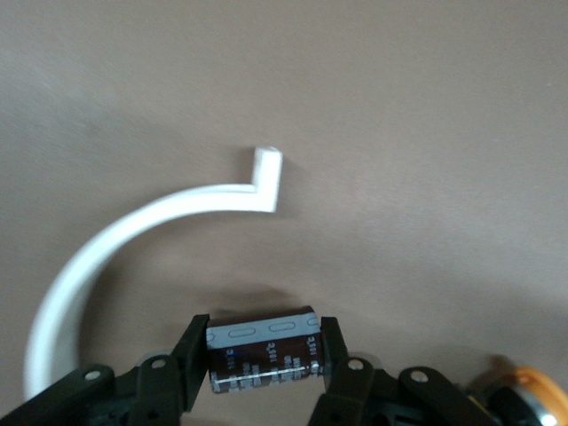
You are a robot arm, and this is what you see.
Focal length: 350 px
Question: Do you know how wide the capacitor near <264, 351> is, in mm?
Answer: 25 millimeters

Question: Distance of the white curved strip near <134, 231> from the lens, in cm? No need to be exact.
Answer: 13 centimeters

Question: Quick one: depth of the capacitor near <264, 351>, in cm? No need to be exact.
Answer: 13 centimeters

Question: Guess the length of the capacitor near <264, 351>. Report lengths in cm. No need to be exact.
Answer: 4 centimeters

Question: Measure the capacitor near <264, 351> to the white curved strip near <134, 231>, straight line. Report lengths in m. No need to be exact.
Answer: 0.07 meters

